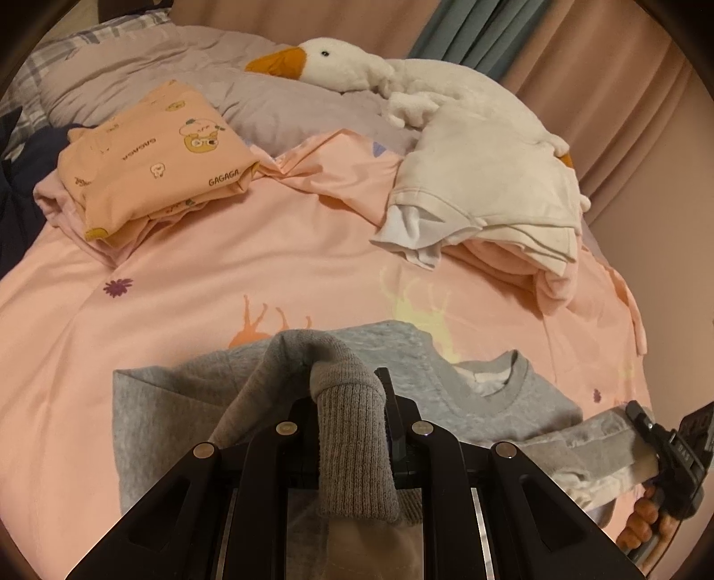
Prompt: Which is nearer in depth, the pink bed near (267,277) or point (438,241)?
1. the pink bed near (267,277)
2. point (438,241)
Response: 1

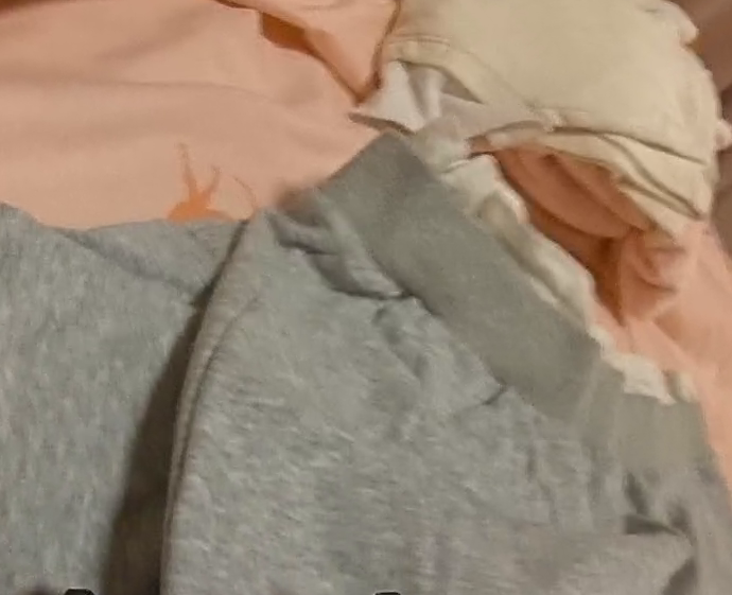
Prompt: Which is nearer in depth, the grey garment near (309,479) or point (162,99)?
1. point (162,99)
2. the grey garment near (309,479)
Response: 2

